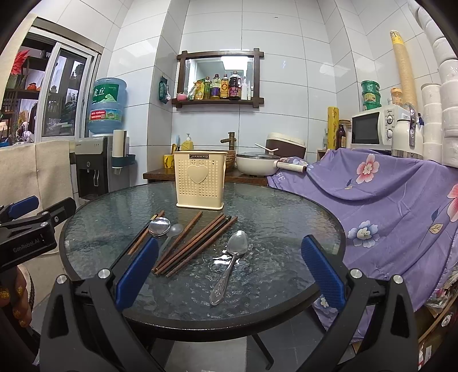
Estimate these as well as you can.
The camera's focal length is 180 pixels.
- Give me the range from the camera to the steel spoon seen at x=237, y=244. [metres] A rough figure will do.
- 0.28 meters
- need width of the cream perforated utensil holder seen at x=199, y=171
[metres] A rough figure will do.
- 0.13 meters
